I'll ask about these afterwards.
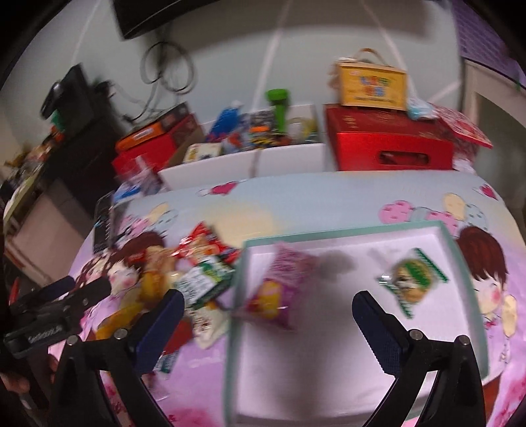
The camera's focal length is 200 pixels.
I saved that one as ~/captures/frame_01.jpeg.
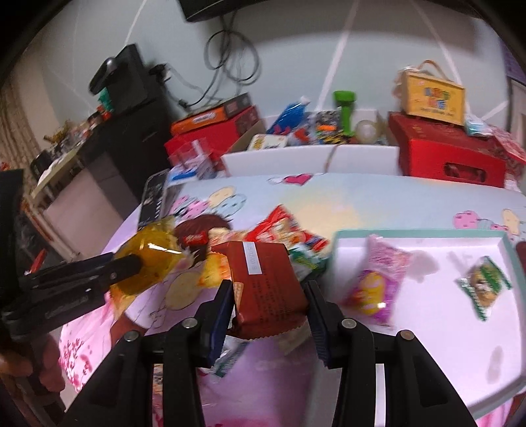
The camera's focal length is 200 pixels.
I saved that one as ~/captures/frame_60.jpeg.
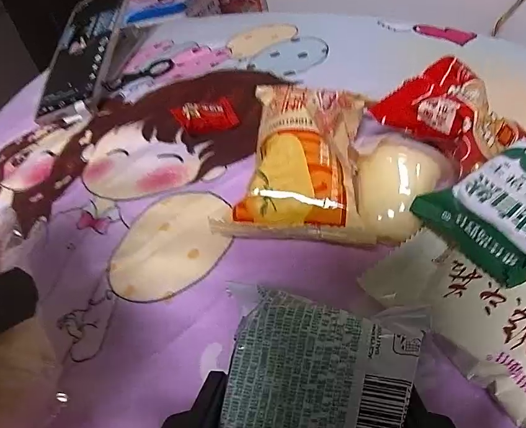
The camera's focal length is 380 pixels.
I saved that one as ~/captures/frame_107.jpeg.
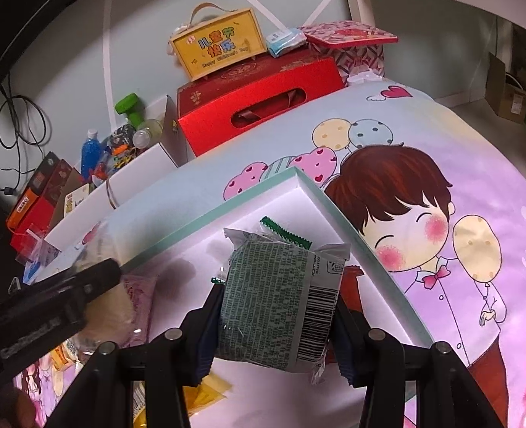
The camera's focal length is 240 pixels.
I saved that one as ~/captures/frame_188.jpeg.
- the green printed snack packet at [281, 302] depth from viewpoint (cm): 9
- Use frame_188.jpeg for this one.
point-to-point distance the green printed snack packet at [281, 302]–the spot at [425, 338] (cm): 11
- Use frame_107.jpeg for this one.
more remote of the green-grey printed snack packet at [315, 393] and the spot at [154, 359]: spot at [154, 359]
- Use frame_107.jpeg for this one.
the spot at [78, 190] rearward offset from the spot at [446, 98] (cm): 7
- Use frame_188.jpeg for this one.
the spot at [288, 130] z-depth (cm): 33
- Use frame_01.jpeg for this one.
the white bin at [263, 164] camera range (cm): 41
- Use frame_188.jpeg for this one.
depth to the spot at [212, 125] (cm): 41
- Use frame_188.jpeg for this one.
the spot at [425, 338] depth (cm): 11
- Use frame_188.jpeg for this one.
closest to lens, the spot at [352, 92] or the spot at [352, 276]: spot at [352, 276]
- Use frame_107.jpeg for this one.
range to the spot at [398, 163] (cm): 14
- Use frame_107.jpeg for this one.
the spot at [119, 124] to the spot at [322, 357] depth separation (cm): 17
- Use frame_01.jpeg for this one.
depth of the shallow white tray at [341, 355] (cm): 17
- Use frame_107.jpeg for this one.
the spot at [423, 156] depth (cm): 14
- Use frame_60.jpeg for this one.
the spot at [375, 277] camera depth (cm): 17
